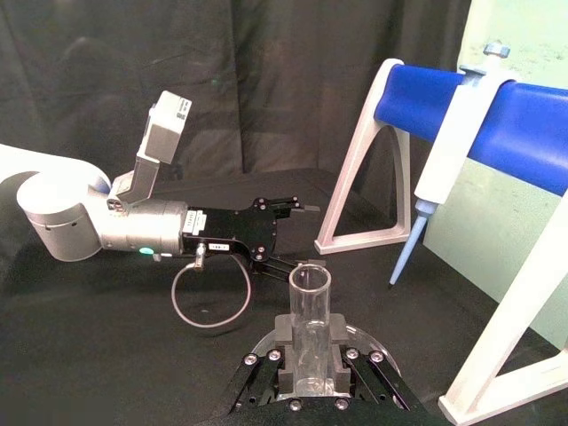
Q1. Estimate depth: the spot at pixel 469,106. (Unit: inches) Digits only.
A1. 11.4

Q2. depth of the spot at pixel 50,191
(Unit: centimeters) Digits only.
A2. 32.6

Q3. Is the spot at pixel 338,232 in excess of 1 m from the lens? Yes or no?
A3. no

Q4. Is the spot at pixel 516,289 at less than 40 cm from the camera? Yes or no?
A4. yes

